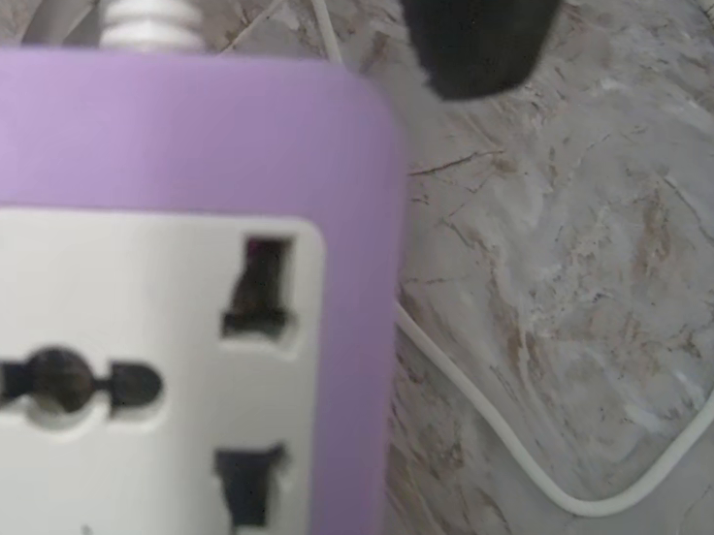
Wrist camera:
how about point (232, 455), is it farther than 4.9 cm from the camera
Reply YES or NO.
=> YES
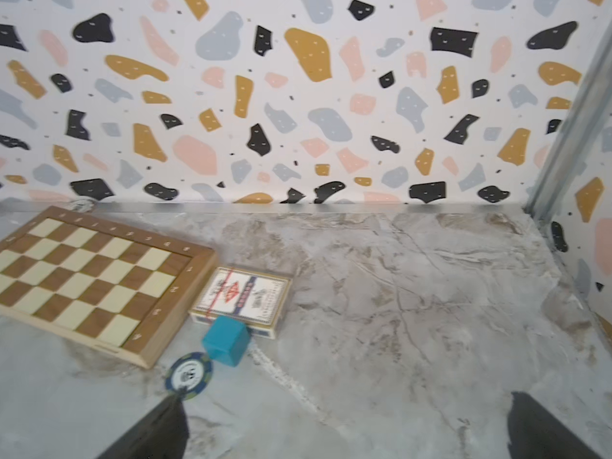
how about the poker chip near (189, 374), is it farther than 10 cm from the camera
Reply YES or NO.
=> YES
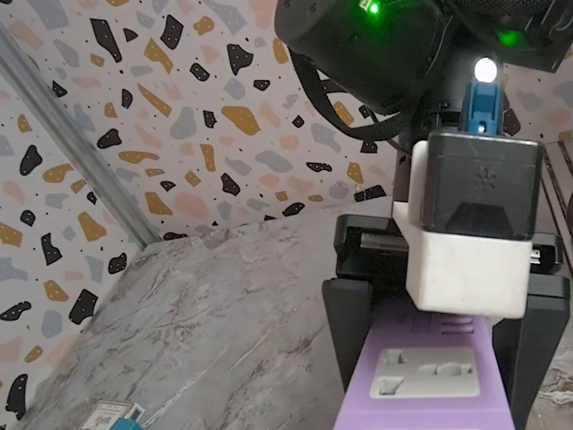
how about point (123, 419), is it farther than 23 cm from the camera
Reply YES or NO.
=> YES
